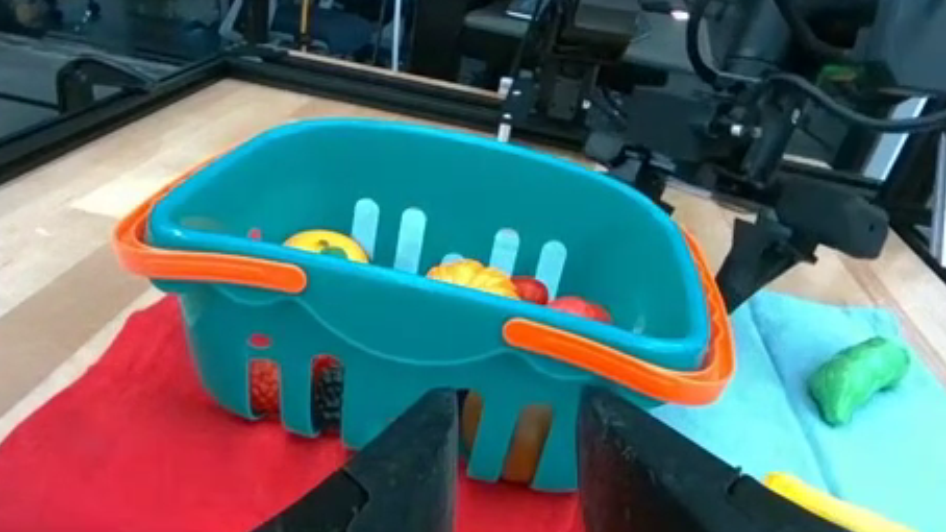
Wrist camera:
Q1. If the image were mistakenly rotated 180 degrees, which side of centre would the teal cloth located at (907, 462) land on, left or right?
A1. Left

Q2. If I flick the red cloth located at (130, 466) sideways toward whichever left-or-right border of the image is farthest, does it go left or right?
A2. Right

